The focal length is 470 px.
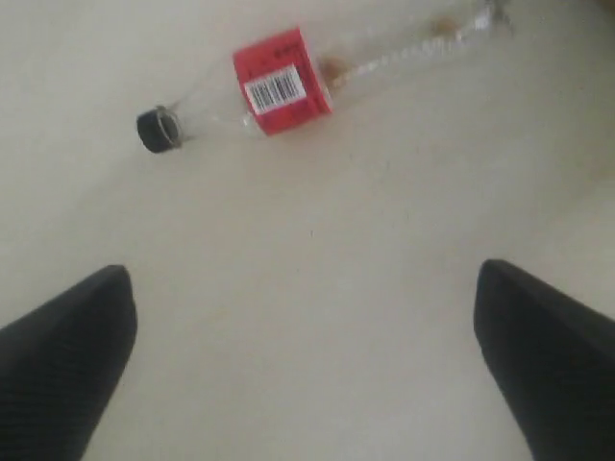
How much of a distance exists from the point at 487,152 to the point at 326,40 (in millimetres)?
138

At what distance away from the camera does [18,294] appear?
40.0cm

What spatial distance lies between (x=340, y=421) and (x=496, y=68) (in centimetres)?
27.6

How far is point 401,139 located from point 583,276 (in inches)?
5.98

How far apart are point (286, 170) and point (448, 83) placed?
0.423 feet

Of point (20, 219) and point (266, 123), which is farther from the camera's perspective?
point (20, 219)

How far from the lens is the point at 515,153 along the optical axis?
32.2 centimetres

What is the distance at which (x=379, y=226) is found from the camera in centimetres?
34.2

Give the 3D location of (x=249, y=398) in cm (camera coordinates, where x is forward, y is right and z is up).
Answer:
(36.8, -4.4, -14.6)

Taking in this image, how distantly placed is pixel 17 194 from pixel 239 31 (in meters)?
0.227

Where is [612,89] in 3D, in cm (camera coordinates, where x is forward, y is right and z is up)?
(31.0, 19.9, 7.8)

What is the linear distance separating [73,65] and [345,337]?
0.301 metres

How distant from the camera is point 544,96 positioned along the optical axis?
1.042 feet

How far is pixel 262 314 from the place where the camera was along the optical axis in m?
0.361

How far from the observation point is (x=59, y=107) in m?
0.383

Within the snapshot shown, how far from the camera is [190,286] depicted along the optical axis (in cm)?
37.1

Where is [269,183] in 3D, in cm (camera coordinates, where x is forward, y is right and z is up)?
(35.5, -2.7, 1.9)

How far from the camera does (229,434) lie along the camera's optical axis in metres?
0.373

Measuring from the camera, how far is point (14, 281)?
399mm
